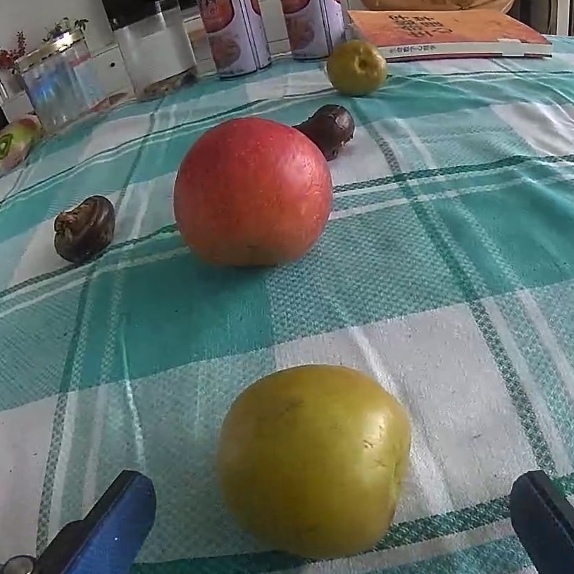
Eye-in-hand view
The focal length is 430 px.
Direction in the image for moving the yellow-green fruit located at column 314, row 443 to the red apple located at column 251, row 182? Answer up or down.
up

Is the yellow-green fruit located at column 314, row 443 too wide for the fingers, given they open to 1.2 inches? Reply YES or NO.
YES

If the red apple were pushed to the yellow-green fruit located at column 314, row 443, would it move closer to the viewer or farther from the viewer?
closer

